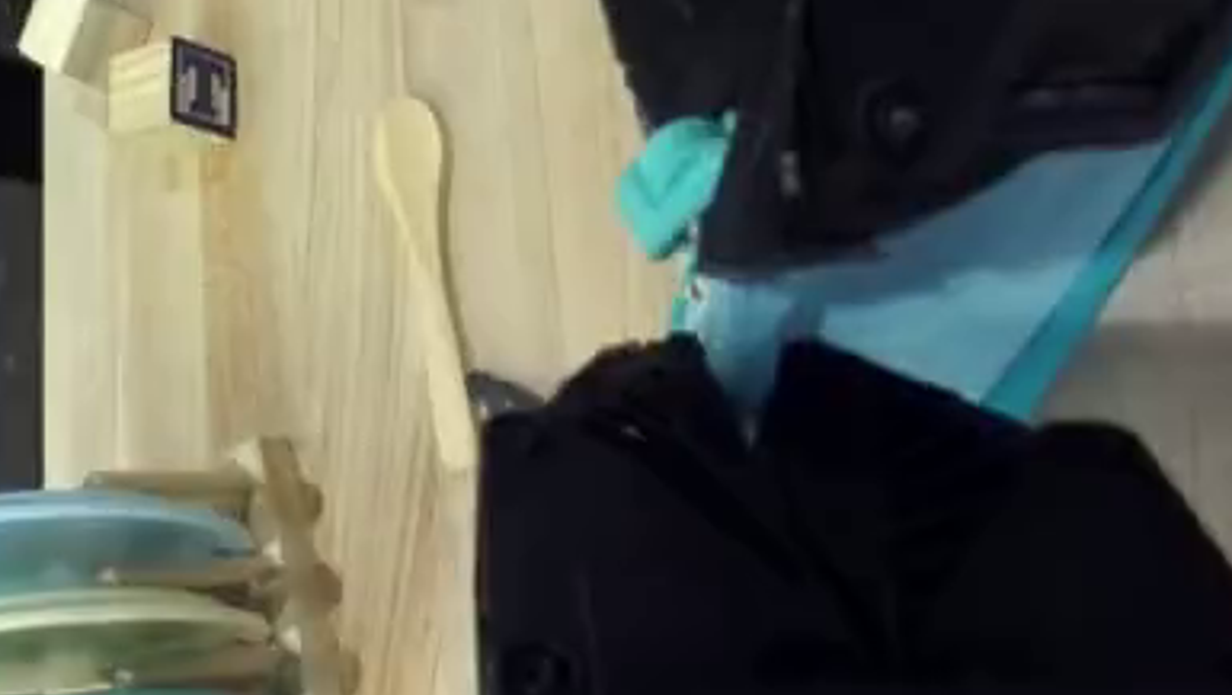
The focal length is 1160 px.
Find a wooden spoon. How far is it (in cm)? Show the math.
Position in the image: (408, 126)
Opposite edges: (403, 101), (445, 470)
Apparent size = √((445 - 403)² + (470 - 101)²) = 371 px
Physical size ≈ 11.0 cm
Depth = focal length × physical size / apparent size = 1160 × 11.0 / 371 = 34.4 cm
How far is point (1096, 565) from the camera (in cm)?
13.3
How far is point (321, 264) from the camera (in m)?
0.367
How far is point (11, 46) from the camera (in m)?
1.991
